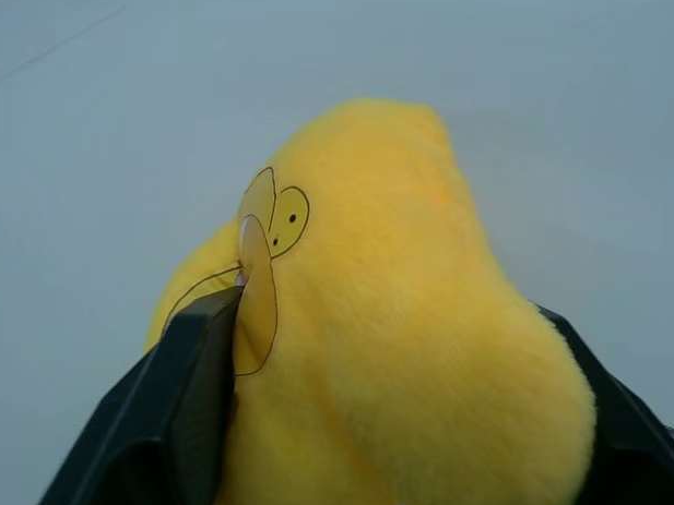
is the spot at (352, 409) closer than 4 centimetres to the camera No.
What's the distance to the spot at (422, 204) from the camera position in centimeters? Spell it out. Eight centimetres.
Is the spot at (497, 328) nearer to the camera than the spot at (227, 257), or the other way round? The spot at (497, 328).
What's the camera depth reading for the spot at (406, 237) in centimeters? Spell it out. Seven centimetres.
